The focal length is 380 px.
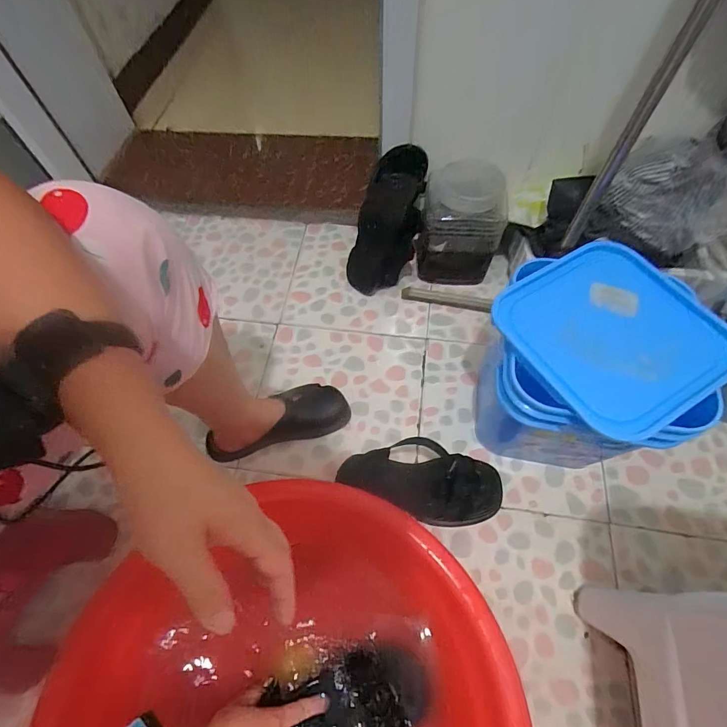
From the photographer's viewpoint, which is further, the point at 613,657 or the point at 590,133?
the point at 590,133

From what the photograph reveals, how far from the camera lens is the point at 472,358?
2.466 ft

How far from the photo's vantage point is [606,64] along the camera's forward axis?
2.052 feet

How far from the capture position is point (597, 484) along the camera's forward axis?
0.634 m

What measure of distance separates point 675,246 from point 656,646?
1.942ft

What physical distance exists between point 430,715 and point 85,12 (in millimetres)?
1518

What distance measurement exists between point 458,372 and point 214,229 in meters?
0.747

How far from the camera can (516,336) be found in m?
0.487

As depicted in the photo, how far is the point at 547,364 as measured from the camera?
47.0 centimetres

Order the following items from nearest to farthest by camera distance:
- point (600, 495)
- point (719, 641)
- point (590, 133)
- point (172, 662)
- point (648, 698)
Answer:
point (719, 641)
point (648, 698)
point (172, 662)
point (600, 495)
point (590, 133)

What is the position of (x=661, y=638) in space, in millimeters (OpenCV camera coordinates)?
(297, 276, 383)

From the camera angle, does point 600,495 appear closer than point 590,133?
Yes

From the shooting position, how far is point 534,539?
0.591 metres

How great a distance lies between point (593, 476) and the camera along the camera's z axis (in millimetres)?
641

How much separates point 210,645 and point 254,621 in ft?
0.197

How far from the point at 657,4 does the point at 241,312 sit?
816 mm

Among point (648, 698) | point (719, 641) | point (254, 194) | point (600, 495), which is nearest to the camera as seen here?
point (719, 641)

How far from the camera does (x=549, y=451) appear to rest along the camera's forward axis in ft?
1.926

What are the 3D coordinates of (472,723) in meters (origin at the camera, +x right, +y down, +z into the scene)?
(0.120, 0.398, 0.410)

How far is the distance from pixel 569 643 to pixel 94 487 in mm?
771

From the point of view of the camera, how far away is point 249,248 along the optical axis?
3.061 feet

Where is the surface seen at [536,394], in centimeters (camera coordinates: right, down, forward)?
(20.7, 3.7, 46.7)

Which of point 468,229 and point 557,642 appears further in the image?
point 468,229
